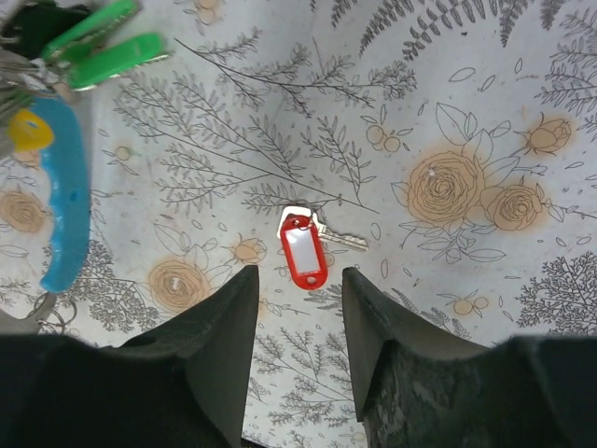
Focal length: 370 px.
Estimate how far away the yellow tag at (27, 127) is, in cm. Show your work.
True span ≈ 1.6 cm
Opposite edges: (20, 110), (37, 149)
Apparent span = sqrt((37 - 20)^2 + (149 - 110)^2) = 43 px
Distance from the camera = focal length * true span / apparent span = 370 * 1.6 / 43 = 13.8 cm
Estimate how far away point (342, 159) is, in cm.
19.6
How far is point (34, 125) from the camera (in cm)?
14.6
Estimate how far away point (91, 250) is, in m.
0.229
